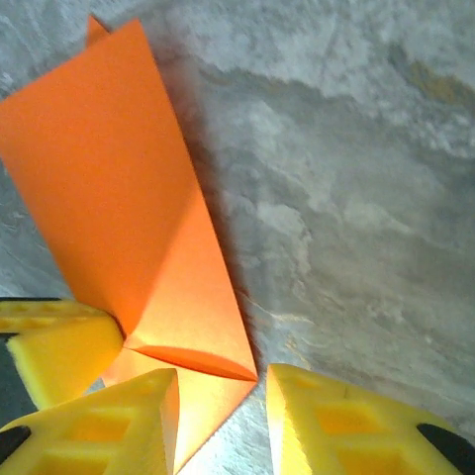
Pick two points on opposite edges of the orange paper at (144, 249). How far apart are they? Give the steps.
Physical size ≈ 12.2 cm
Endpoints: (59, 67), (224, 418)
Size in the image = sqrt((224 - 59)^2 + (418 - 67)^2) = 388 px
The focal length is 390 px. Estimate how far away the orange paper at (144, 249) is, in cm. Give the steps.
Distance from the camera = focal length * physical size / size in the image = 390 * 12.2 / 388 = 12.3 cm
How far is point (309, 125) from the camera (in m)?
0.077
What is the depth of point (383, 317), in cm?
8.2
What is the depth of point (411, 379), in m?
0.083
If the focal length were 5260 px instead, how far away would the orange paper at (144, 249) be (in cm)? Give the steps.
Distance from the camera = focal length * physical size / size in the image = 5260 * 12.2 / 388 = 165.4 cm
